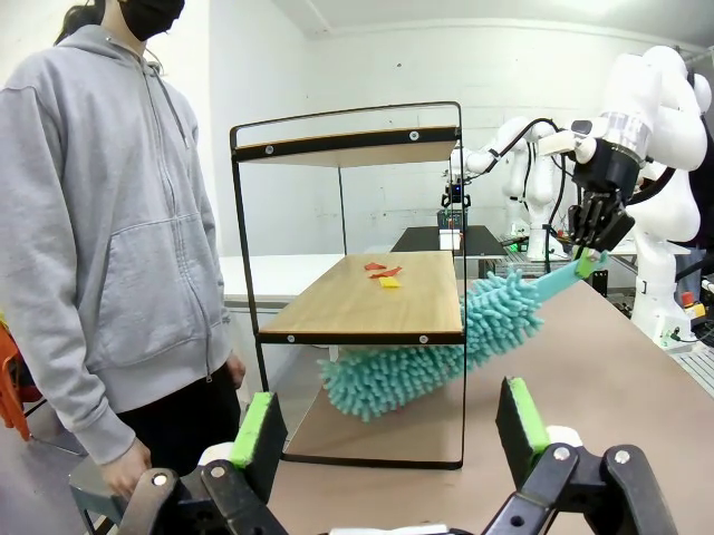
which one is more distant the point at [343, 89] or the point at [65, 392]
Options: the point at [343, 89] | the point at [65, 392]
the point at [343, 89]
Work out how far the shelf at [374, 303] is from the camera's viewpoint.
Options: 20.9cm | 44.1cm
44.1cm
What's the spatial distance between the shelf at [374, 303] and the point at [74, 118]?
Options: 42.1cm | 76.6cm
42.1cm
